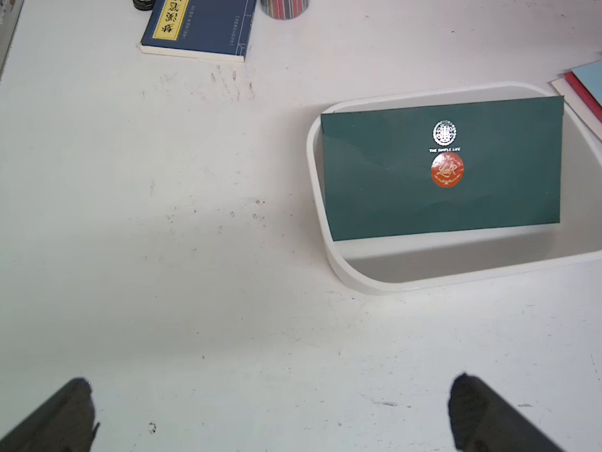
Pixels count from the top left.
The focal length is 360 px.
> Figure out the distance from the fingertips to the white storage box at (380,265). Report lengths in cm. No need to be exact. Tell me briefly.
Around 25 centimetres, I'd say.
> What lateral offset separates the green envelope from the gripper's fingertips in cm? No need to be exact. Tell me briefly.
15 centimetres to the right, more or less.
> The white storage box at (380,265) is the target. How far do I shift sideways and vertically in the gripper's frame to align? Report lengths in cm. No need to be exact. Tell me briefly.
It's 9 centimetres to the right and 12 centimetres down.
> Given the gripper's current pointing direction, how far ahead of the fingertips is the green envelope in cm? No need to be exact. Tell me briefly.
Around 22 centimetres to go.
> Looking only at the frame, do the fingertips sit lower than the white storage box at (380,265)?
Yes.
